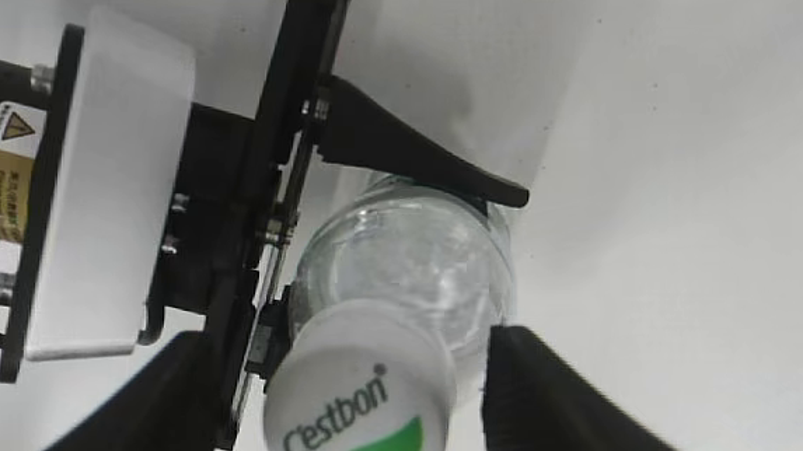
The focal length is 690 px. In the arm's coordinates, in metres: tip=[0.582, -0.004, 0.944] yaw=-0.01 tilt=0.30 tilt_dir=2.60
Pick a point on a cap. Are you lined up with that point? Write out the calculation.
Cap: at (359, 404)
Spot straight below the gripper: (351, 378)
Error right in the image ≈ 0.004 m
Error up in the image ≈ 0.000 m
Image right, in the arm's axes = (cos(yaw), sin(yaw)) = (cos(-0.01), sin(-0.01)) = (1.000, -0.010)
Image up, in the arm's axes = (-sin(yaw), cos(yaw)) = (0.010, 1.000)
Move = error right × image right + error up × image up = 0.004 × (1.000, -0.010) + 0.000 × (0.010, 1.000) = (0.004, 0.000) m
New position = tip + move = (0.582, -0.004) + (0.004, 0.000) = (0.586, -0.004) m
Distance to move = √(0.004² + 0.000²) = 0.004 m
Lined up (within 0.02 m)? 0.004 < 0.02, so yes
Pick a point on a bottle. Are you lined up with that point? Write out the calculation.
Bottle: at (402, 287)
Spot straight below the gripper: (351, 378)
Error right in the image ≈ 0.003 m
Error up in the image ≈ 0.003 m
Image right, in the arm's axes = (cos(yaw), sin(yaw)) = (cos(-0.01), sin(-0.01)) = (1.000, -0.010)
Image up, in the arm's axes = (-sin(yaw), cos(yaw)) = (0.010, 1.000)
Move = error right × image right + error up × image up = 0.003 × (1.000, -0.010) + 0.003 × (0.010, 1.000) = (0.003, 0.003) m
New position = tip + move = (0.582, -0.004) + (0.003, 0.003) = (0.585, -0.001) m
Distance to move = √(0.003² + 0.003²) = 0.004 m
Lined up (within 0.02 m)? 0.004 < 0.02, so yes
